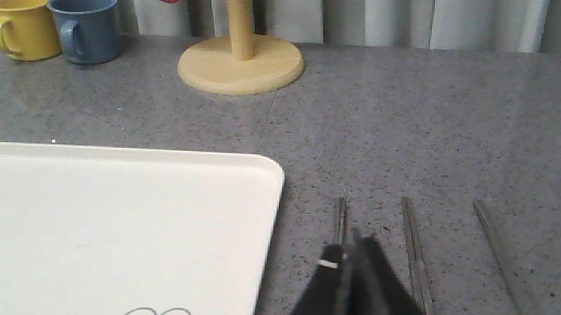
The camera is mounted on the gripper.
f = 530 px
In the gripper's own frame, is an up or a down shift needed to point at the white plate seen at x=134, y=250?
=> It's down.
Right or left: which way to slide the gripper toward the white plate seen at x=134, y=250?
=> Left, that's it.
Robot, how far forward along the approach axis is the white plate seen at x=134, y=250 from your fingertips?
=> That'd be 0.239 m.
